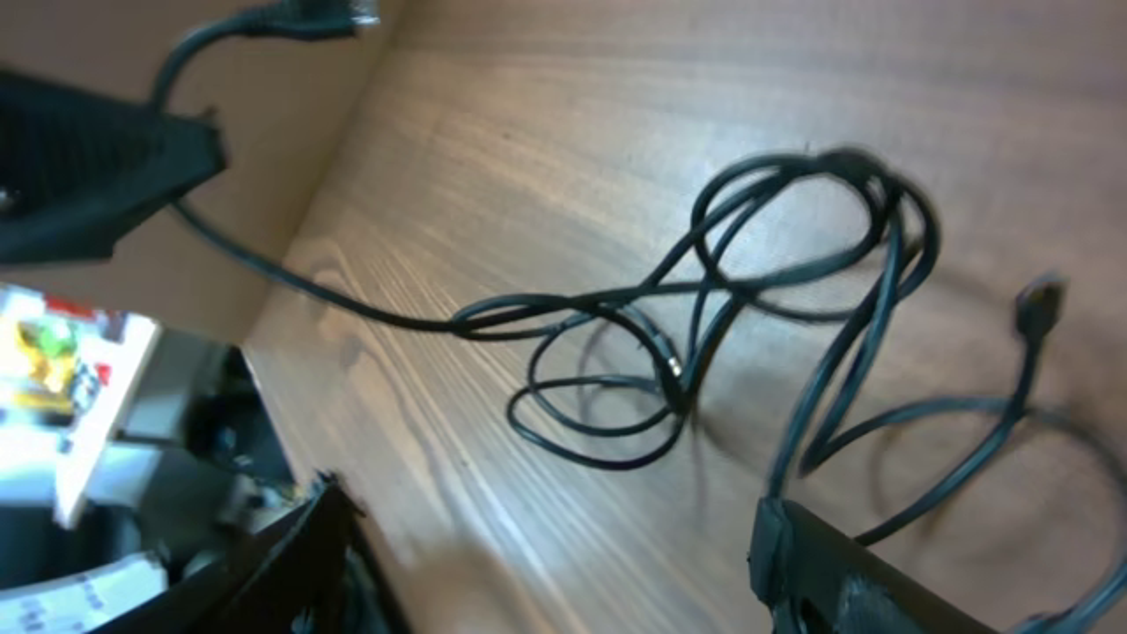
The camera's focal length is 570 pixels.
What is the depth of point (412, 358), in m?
0.56
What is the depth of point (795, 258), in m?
0.33
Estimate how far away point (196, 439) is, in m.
2.08
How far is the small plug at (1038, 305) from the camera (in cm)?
25.4
